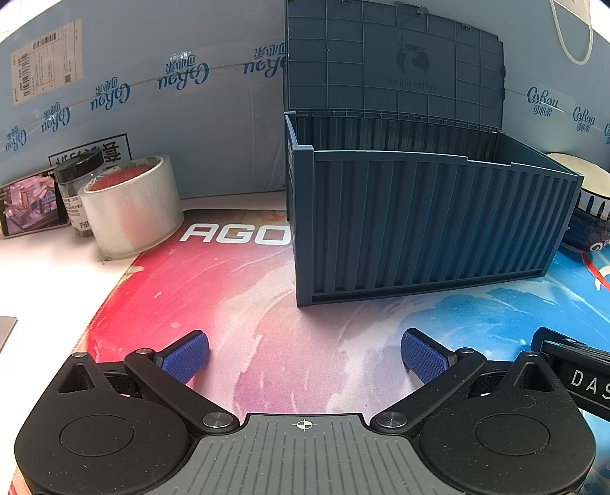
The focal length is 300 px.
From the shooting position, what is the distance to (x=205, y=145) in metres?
0.273

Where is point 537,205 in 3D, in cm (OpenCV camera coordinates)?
(15.3, -3.0, 15.0)

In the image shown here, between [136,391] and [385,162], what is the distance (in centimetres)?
13.8

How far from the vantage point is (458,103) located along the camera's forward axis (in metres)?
0.211

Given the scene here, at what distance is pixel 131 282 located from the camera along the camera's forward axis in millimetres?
191

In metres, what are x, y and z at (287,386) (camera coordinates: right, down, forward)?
(-0.008, 0.066, 0.130)

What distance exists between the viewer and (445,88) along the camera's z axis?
205mm

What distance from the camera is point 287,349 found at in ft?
0.483

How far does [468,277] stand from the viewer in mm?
177

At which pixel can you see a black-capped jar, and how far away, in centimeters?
(73,190), 21.7 centimeters

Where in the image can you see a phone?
(31,210)

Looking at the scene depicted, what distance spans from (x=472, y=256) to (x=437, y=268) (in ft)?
0.087

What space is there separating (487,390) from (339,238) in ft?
0.325

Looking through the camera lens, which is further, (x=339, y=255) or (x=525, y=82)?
(x=525, y=82)

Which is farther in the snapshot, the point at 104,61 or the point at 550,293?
the point at 104,61

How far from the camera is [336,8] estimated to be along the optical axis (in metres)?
0.170

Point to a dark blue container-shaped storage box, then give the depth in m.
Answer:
[425,222], 0.149 m

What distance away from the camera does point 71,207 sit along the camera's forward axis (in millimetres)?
226

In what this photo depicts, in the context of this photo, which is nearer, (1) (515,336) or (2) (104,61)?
(1) (515,336)

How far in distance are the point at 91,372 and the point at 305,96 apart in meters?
0.212
